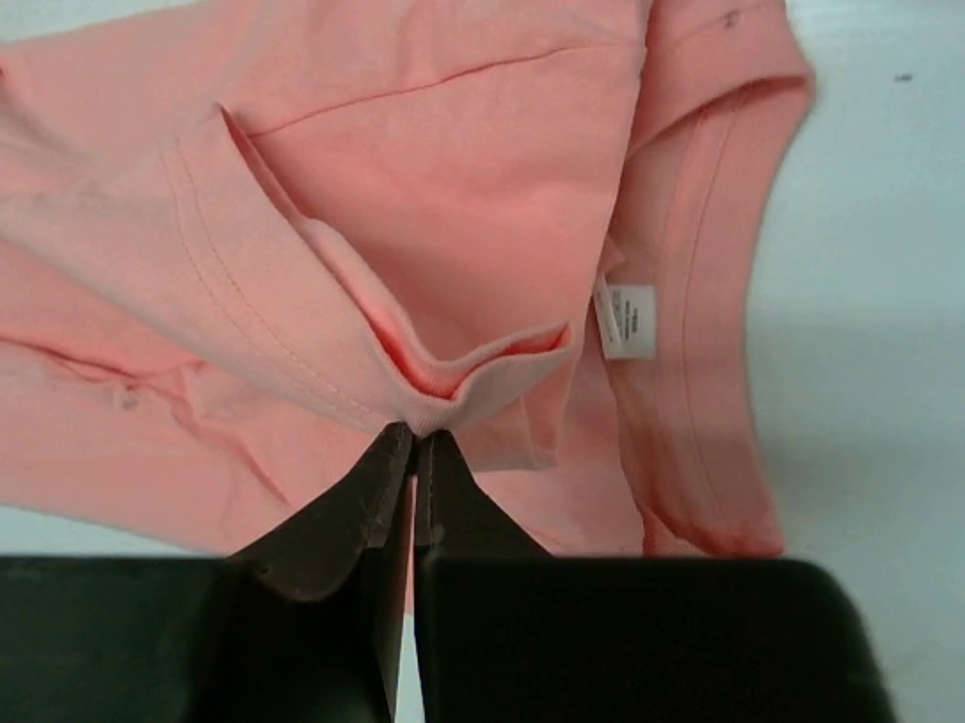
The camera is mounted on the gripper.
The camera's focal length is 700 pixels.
1. What's the actual width across the neck label?
Around 1.9 cm
2. In this picture, how far from the camera is the neck label?
Around 23.6 cm
